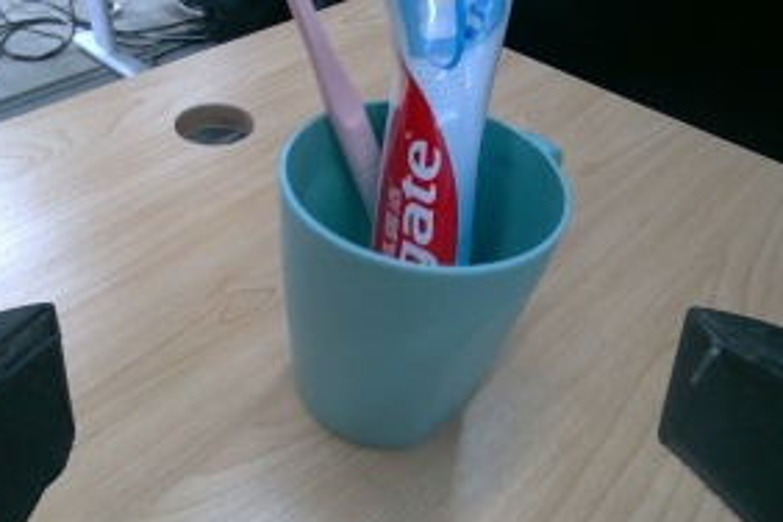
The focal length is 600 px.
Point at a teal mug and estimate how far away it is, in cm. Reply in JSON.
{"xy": [398, 326], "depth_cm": 17.2}
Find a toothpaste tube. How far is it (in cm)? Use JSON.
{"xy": [448, 31], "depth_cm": 16.4}
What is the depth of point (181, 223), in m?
0.31
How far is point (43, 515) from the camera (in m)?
0.21
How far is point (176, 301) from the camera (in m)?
0.28
